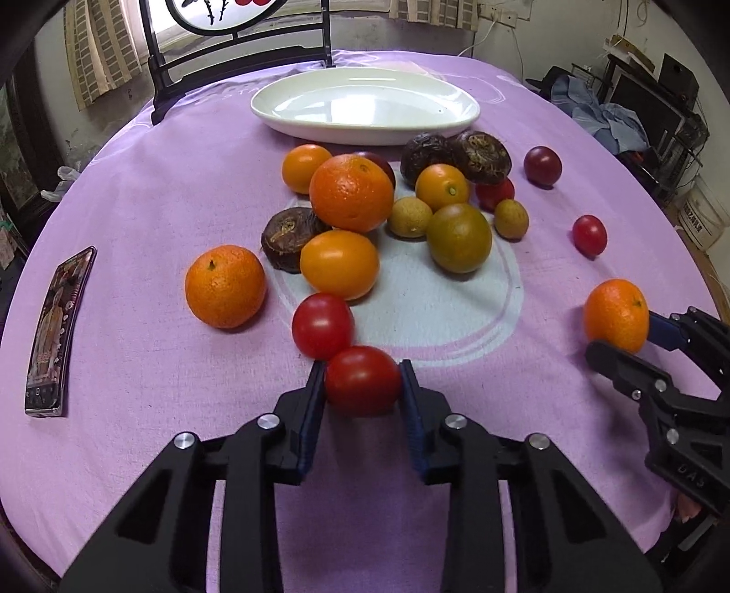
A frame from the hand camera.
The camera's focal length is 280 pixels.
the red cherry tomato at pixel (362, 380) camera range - 10.0 centimeters
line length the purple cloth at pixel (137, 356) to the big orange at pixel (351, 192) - 15.6 centimeters
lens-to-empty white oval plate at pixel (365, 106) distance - 27.7 centimeters
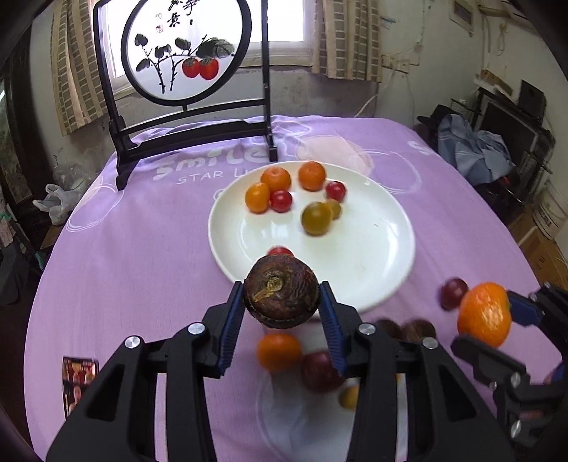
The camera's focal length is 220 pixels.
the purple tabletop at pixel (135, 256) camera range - 25.5 centimeters
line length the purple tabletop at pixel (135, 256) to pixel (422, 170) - 55.2 centimeters
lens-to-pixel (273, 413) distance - 14.5 centimeters
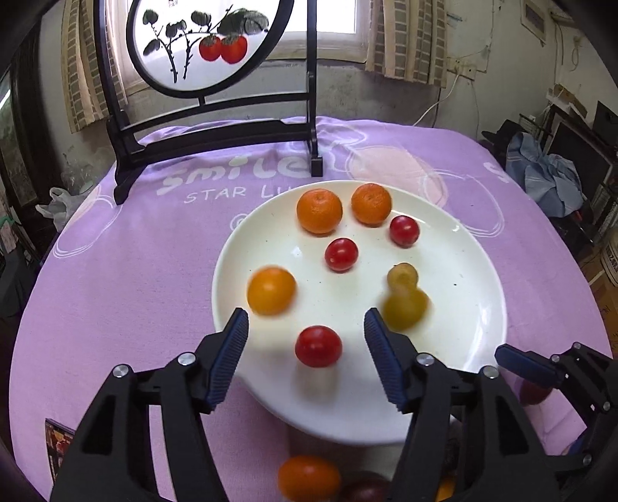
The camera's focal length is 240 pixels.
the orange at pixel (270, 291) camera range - 17.3 centimeters
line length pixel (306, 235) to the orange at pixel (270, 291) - 8.8 centimeters
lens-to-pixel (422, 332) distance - 17.5 centimeters
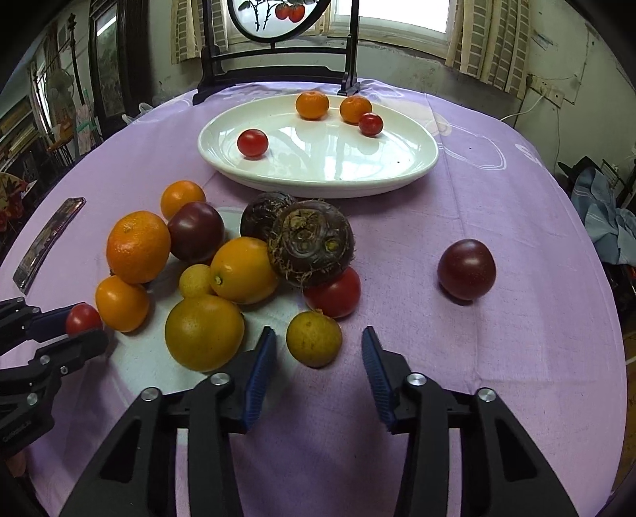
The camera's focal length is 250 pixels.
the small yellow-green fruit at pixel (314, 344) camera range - 10.7 centimeters
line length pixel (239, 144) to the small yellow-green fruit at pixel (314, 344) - 20.3 centimeters
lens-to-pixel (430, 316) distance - 13.8 centimeters
